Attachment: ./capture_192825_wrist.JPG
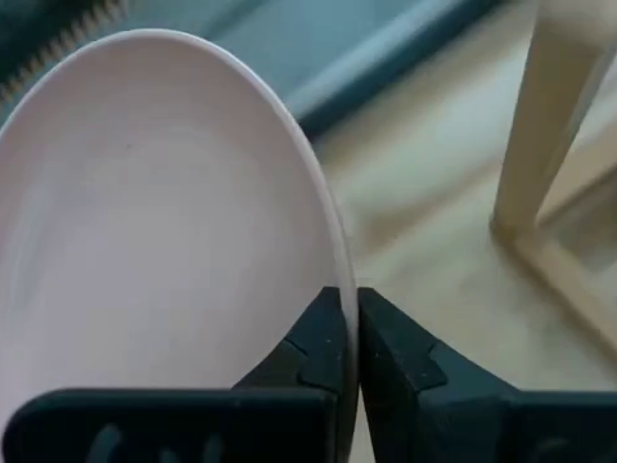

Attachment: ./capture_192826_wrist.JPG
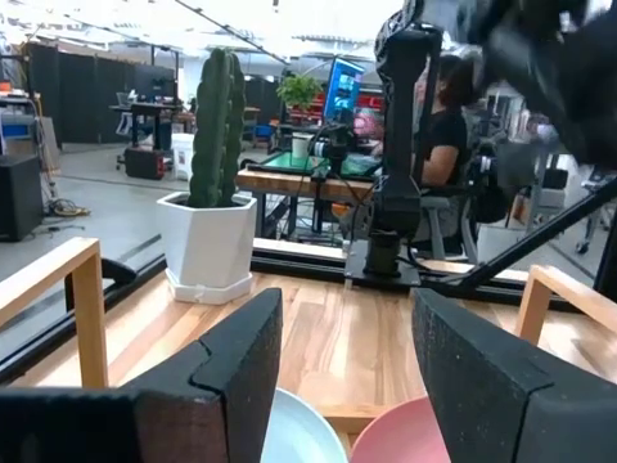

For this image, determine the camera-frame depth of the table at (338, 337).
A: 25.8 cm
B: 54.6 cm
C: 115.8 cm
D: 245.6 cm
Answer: B
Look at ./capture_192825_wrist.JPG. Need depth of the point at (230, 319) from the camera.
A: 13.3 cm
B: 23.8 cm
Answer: A
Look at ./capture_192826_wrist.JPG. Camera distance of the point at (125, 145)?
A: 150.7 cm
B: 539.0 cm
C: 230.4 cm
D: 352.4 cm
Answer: B
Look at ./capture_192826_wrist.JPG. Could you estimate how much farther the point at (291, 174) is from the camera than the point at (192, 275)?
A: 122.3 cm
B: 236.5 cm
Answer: A
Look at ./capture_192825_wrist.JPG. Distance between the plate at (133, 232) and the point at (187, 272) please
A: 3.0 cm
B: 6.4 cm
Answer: A
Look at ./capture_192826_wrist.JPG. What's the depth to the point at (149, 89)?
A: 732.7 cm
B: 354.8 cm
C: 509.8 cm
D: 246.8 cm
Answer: C
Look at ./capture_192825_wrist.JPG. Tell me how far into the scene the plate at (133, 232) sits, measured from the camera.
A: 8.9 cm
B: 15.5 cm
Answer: B
